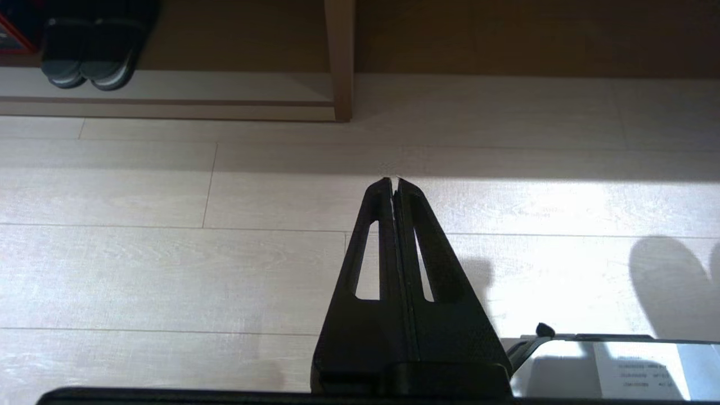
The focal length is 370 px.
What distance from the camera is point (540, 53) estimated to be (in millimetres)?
876

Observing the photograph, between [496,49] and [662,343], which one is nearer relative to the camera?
[662,343]

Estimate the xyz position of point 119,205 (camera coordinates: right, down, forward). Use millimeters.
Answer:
(-497, 1, 745)

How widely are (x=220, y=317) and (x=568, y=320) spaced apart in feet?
2.126

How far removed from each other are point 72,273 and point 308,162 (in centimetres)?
50.6

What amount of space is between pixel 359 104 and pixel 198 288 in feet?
1.673

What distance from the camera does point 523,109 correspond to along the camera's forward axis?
2.708 feet

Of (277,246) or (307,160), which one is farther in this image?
(307,160)

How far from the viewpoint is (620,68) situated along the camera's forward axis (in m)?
0.862

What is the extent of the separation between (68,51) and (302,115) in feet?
1.600

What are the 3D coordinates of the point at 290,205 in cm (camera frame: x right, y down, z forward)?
(-14.4, 0.1, 74.8)

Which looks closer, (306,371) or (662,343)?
(662,343)

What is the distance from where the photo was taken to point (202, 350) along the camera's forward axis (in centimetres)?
65.3

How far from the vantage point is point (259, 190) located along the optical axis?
2.488ft

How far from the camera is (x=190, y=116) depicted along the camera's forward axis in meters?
0.796

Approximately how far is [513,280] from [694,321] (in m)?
0.337

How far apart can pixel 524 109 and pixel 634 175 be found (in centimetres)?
26.8

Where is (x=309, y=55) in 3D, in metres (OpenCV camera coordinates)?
(-0.110, -0.319, 0.782)

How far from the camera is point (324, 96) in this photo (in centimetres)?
74.7

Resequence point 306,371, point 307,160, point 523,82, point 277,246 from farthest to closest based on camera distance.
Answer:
point 523,82 → point 307,160 → point 277,246 → point 306,371

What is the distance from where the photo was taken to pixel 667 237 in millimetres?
728

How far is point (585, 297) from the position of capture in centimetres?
68.9

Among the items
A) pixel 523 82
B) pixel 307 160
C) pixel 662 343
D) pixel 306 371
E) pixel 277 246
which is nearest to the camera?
pixel 662 343
